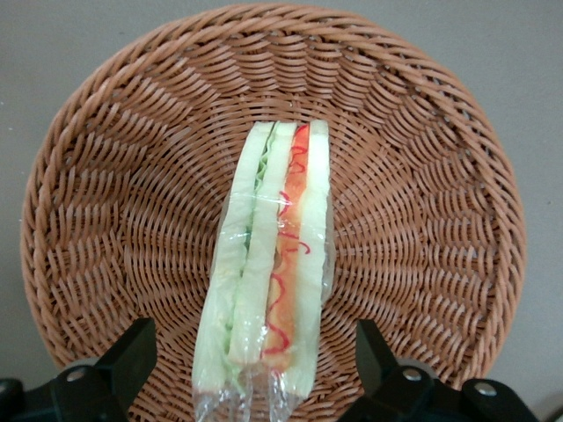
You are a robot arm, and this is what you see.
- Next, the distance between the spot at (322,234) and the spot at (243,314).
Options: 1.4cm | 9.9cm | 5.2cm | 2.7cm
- 5.2cm
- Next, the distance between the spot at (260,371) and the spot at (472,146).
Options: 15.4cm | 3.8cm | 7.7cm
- 15.4cm
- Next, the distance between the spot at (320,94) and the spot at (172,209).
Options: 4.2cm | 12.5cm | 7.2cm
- 12.5cm
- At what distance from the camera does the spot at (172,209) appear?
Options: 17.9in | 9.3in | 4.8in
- 9.3in
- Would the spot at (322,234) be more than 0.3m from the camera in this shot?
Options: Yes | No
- No
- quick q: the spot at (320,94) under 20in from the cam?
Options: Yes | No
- Yes
